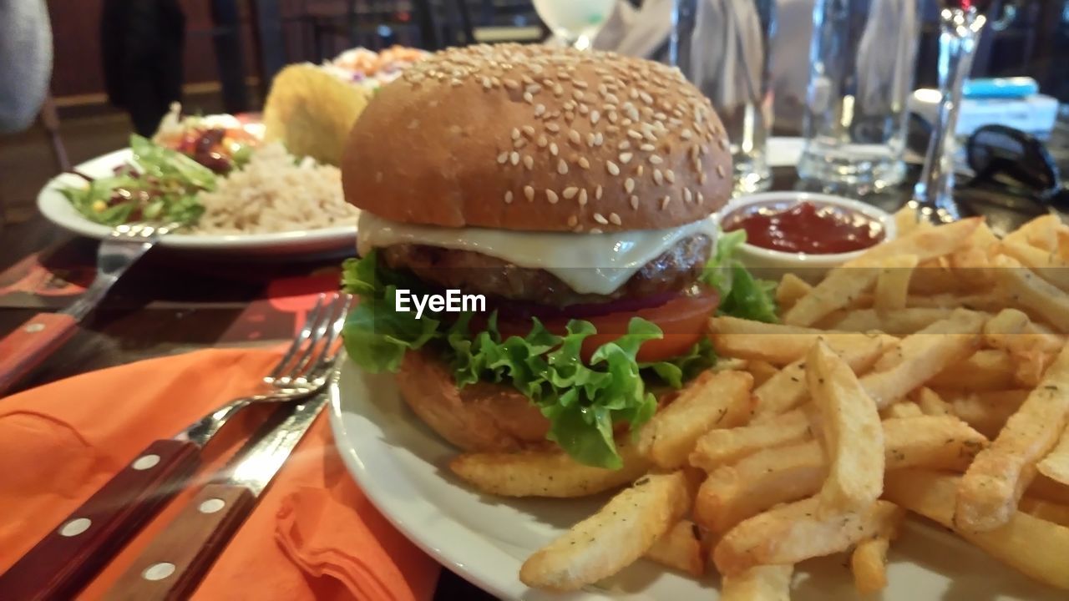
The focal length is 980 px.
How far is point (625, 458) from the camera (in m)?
0.260
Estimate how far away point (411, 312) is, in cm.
30.6
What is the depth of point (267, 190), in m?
0.457
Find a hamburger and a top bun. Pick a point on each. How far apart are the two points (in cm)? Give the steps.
Hamburger: at (540, 244), depth ≈ 28.8 cm
Top bun: at (538, 143), depth ≈ 28.3 cm
Offset across the image ≈ 2.9 cm
Depth offset = 28.8 - 28.3 = 0.5 cm
Distance = √(offset across the image² + depth offset²) = √(2.9² + 0.5²) = 2.9 cm
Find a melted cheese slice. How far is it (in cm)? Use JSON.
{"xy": [543, 249], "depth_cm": 28.8}
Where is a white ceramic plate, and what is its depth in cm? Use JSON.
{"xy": [189, 240], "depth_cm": 40.4}
